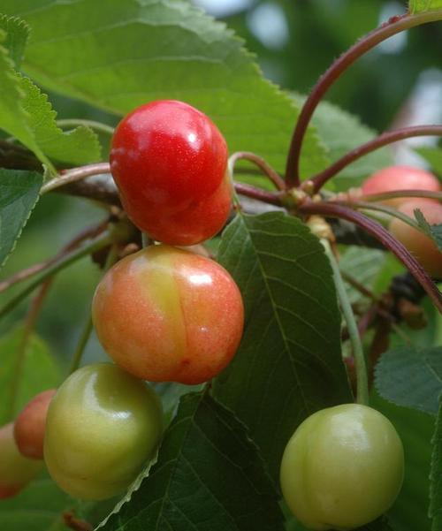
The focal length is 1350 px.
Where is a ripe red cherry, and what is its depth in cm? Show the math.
Pixel: (168, 314)
Edge pixels: (95, 295), (240, 336)
Size in pixels = √((240 − 95)² + (336 − 295)²) = 151 px
True size ≈ 2.1 cm
Distance from the camera = focal length × true size ÷ size in pixels = 1350 × 2.1 ÷ 151 = 18.8 cm
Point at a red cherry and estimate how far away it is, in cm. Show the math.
Pixel: (172, 172)
Edge pixels: (148, 103), (195, 241)
Size in pixels = √((195 − 148)² + (241 − 103)²) = 146 px
True size ≈ 2.1 cm
Distance from the camera = focal length × true size ÷ size in pixels = 1350 × 2.1 ÷ 146 = 19.4 cm
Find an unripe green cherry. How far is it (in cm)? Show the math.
Pixel: (101, 430)
Edge pixels: (78, 497), (122, 370)
Size in pixels = √((122 − 78)² + (497 − 370)²) = 134 px
True size ≈ 1.9 cm
Distance from the camera = focal length × true size ÷ size in pixels = 1350 × 1.9 ÷ 134 = 19.1 cm
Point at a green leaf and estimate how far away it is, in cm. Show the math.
Pixel: (282, 331)
Edge pixels: (277, 212), (277, 474)
Size in pixels = 474 − 212 = 262 px
True size ≈ 4.2 cm
Distance from the camera = focal length × true size ÷ size in pixels = 1350 × 4.2 ÷ 262 = 21.6 cm
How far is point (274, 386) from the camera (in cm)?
21.6
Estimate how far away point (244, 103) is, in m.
0.266
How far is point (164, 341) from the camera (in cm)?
18.9
